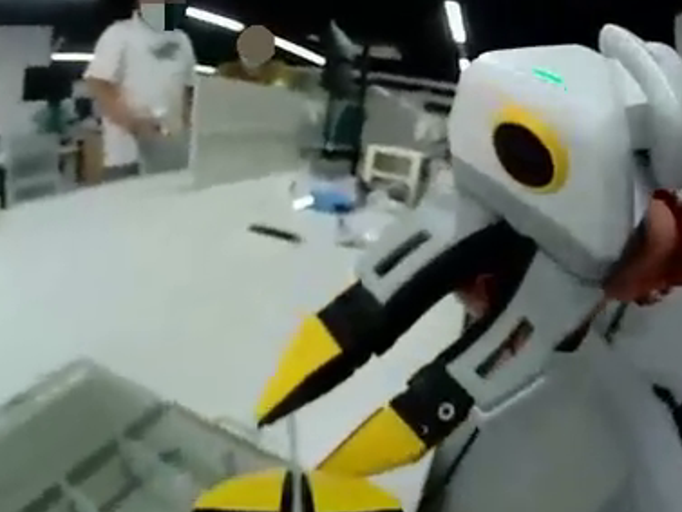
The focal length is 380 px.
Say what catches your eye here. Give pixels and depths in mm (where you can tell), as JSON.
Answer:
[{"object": "clear compartment fixture", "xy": [85, 464]}, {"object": "dark pen", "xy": [275, 232], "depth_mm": 796}]

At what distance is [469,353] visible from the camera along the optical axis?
12.6cm

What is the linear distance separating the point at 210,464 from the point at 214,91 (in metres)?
1.126

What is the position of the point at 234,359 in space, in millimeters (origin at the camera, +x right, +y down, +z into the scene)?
(-110, 106, 378)

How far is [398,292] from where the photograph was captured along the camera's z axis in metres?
0.145

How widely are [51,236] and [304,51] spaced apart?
5.169 meters

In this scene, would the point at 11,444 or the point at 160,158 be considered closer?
the point at 11,444

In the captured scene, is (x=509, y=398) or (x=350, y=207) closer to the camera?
(x=509, y=398)

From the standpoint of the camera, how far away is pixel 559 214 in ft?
0.349

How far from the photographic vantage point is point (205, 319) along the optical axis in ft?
1.452

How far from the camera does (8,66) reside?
2.894m

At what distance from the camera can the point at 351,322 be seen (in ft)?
0.471

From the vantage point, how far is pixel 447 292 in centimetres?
15.5

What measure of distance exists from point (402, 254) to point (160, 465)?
181mm

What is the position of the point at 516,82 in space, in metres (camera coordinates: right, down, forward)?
(0.050, -0.050, 0.092)

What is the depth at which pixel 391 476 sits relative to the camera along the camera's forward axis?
268mm

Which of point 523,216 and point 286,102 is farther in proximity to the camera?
point 286,102

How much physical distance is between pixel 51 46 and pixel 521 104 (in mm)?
5583
